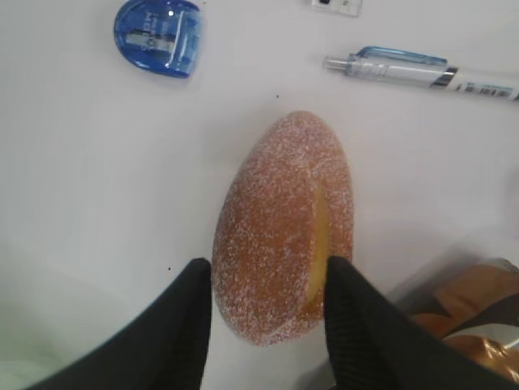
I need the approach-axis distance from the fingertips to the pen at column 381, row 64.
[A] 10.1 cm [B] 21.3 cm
A
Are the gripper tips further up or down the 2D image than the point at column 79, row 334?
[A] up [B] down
A
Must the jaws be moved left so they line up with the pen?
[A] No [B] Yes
A
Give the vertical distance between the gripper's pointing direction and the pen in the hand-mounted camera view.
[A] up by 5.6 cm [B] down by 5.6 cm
A
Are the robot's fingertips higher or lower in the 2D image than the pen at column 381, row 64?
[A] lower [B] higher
A
